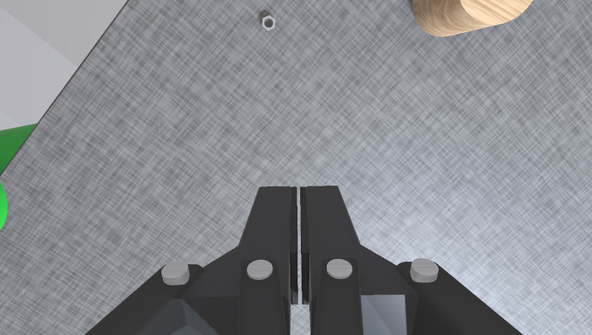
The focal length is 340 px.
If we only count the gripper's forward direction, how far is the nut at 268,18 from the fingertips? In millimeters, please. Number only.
199

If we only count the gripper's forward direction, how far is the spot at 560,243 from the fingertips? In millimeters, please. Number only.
184

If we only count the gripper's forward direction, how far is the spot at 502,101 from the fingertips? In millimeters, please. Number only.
204

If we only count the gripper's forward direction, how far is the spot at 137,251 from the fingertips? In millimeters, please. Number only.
158

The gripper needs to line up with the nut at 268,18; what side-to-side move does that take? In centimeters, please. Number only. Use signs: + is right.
-2.2

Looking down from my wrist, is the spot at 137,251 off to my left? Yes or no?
yes

